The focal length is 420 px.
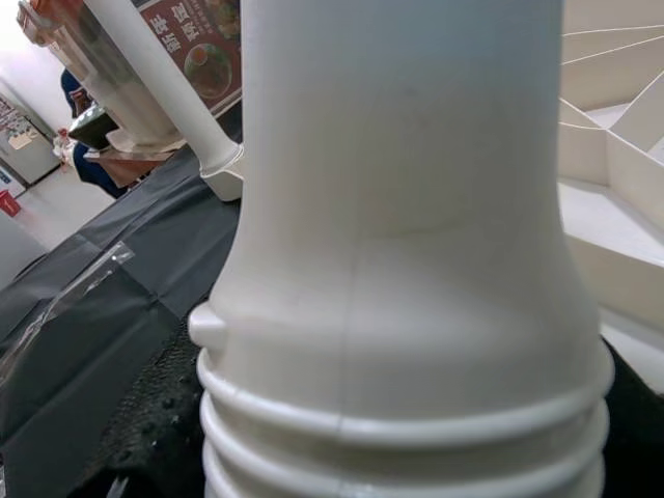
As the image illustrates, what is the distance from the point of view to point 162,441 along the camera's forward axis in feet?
0.200

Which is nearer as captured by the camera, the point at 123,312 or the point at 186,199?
the point at 123,312

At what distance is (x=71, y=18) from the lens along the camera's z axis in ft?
2.008

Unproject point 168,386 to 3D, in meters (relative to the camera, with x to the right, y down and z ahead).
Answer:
(-0.027, 0.023, 0.067)

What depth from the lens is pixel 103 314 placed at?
356mm

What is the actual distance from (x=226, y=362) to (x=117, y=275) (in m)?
0.393

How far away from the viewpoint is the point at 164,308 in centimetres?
31.9

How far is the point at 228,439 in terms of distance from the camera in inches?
2.39

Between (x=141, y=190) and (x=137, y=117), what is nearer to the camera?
(x=141, y=190)

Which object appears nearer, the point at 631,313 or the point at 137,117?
the point at 631,313

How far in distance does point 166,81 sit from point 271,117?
0.373 meters

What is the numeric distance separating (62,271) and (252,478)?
52.9cm

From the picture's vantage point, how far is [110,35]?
358 mm

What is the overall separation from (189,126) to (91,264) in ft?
0.632

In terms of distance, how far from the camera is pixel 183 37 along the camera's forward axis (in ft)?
2.205

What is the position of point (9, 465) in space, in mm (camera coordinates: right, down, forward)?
(-208, 139, 265)

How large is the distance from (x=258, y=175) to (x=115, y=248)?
45.3 centimetres

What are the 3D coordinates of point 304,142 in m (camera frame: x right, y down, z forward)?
(-0.005, -0.014, 0.059)

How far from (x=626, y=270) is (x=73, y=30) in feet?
2.521

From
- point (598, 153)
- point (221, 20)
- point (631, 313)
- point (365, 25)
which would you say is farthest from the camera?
point (221, 20)

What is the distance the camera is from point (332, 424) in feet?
0.177

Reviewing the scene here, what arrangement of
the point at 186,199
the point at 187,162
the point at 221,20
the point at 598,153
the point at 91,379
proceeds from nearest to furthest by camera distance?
the point at 598,153 < the point at 91,379 < the point at 186,199 < the point at 187,162 < the point at 221,20

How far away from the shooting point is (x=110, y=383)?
280mm
